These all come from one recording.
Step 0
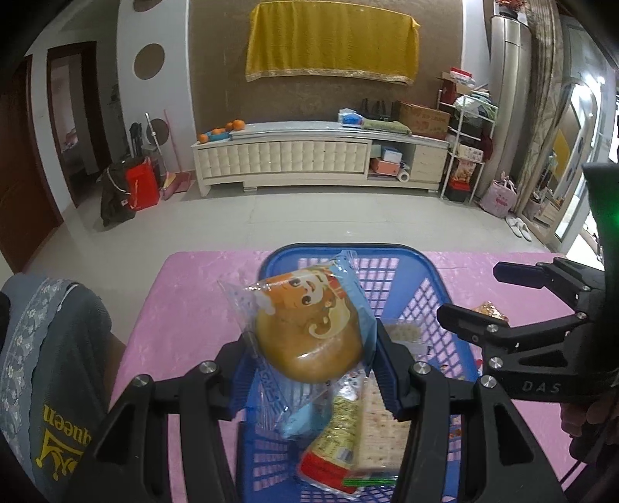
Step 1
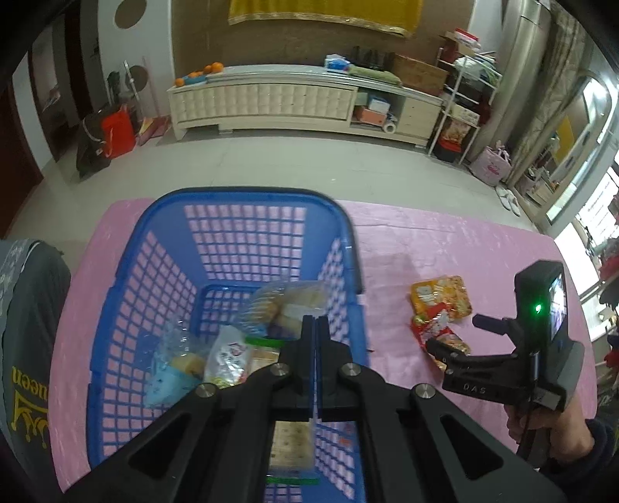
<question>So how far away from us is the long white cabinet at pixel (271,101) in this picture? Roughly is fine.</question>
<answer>109 centimetres or so.</answer>
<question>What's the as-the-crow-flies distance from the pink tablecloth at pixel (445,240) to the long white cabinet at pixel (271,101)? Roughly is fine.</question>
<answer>Roughly 121 centimetres.</answer>
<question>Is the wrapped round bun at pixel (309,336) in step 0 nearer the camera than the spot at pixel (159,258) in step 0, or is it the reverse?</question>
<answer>It looks like the wrapped round bun at pixel (309,336) in step 0 is nearer.</answer>
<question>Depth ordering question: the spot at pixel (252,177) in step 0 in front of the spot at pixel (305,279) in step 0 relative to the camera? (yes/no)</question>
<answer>No</answer>
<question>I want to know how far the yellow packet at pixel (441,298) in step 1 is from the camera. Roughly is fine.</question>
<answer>Close to 27 centimetres.</answer>
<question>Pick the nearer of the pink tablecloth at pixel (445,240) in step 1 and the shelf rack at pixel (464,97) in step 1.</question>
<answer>Going with the pink tablecloth.</answer>
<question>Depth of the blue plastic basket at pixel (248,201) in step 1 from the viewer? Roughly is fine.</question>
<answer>Looks like 19 centimetres.</answer>
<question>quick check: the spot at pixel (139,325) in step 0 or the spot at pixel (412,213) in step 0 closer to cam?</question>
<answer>The spot at pixel (139,325) in step 0 sits closer.</answer>
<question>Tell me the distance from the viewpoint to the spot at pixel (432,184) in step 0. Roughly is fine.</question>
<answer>Close to 147 centimetres.</answer>
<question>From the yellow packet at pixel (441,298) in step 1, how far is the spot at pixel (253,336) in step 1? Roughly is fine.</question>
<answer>My estimate is 23 centimetres.</answer>
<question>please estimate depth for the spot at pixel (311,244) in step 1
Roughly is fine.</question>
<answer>Roughly 21 centimetres.</answer>
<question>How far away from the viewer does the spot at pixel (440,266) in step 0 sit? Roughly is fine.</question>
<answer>About 39 centimetres.</answer>
